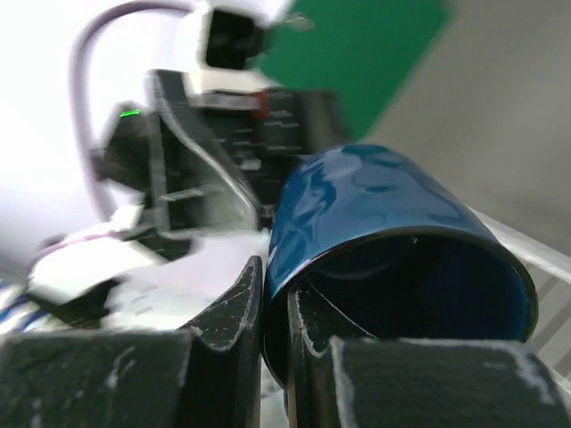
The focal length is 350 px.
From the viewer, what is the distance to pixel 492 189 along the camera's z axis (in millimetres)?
477

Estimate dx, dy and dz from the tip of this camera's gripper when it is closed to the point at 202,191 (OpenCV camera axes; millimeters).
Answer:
(-41, -34, 39)

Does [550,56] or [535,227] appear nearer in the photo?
[535,227]

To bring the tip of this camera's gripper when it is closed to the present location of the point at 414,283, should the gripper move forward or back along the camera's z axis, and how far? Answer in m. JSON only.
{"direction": "forward", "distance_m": 0.021}

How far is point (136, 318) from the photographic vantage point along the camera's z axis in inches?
20.28

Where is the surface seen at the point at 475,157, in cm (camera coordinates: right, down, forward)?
(28.5, -9.0, 52.1)

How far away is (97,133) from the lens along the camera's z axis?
28.09 inches

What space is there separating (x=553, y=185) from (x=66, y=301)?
63.1cm

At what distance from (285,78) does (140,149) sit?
0.47 m

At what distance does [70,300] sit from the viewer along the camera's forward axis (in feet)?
1.49

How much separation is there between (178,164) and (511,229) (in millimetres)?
418

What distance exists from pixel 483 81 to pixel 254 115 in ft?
1.61

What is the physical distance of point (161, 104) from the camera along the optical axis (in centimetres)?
19.6

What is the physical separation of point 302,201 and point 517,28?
0.64 m

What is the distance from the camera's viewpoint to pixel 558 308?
36.4 centimetres

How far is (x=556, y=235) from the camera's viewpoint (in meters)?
0.39

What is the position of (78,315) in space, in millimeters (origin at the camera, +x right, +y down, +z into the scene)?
(-282, 134, 470)

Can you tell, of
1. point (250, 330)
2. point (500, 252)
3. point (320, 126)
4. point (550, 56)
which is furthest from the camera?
point (550, 56)

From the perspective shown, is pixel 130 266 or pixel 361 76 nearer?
pixel 130 266

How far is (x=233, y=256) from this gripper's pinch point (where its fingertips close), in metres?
0.76

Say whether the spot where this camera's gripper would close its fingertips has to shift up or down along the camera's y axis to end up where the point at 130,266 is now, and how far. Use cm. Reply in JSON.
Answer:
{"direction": "down", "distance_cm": 3.7}

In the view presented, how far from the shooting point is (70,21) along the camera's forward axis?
621 mm

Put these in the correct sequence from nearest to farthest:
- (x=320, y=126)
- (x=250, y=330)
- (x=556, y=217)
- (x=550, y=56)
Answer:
1. (x=250, y=330)
2. (x=320, y=126)
3. (x=556, y=217)
4. (x=550, y=56)

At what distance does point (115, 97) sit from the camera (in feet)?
2.27

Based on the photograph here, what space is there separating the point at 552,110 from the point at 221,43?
1.483ft

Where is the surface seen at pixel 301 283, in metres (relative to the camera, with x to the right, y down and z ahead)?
(0.005, 0.020, 0.108)

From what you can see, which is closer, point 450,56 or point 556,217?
point 556,217
